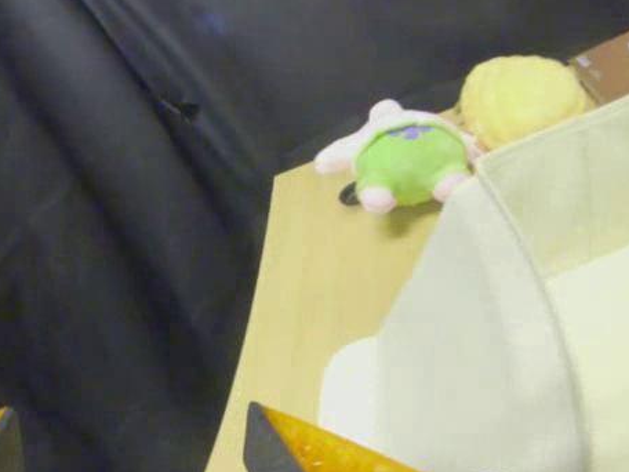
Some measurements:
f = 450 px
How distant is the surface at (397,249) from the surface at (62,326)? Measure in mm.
Roughly 467 mm.

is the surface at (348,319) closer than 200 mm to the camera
No.

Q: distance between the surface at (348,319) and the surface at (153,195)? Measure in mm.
Roughly 453 mm.

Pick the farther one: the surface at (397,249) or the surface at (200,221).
The surface at (200,221).

